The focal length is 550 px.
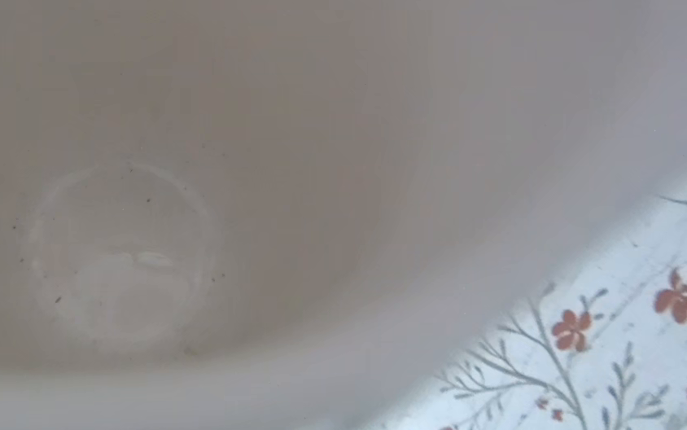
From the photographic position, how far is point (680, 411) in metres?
0.230

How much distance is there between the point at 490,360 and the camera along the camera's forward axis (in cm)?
20.2

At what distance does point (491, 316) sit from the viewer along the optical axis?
0.199 meters

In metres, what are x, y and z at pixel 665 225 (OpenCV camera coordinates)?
(0.090, 0.001, 0.218)

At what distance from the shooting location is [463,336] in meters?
0.196

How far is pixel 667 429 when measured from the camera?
22.9cm

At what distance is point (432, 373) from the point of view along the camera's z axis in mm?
195

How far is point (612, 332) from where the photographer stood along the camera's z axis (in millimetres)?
217

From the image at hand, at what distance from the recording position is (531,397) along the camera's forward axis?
209mm

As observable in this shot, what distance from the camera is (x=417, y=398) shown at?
194 mm
